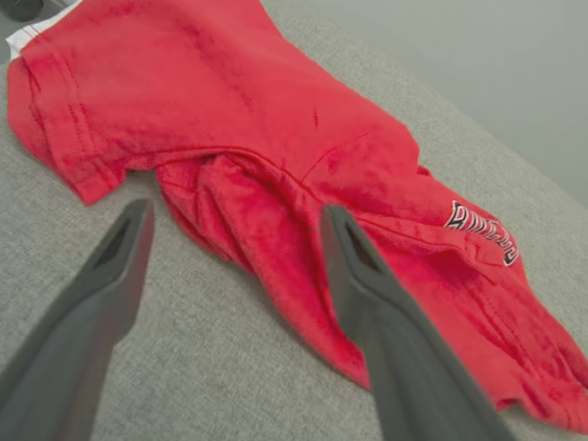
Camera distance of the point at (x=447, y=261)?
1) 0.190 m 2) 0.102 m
1
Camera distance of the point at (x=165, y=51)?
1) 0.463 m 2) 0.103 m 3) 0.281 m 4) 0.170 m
4
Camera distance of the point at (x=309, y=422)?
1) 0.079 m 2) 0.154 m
2
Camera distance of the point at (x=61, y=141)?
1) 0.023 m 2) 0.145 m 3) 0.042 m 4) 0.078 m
2
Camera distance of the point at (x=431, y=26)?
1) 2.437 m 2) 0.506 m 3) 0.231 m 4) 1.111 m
2
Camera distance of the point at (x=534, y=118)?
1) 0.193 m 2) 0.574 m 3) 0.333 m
2
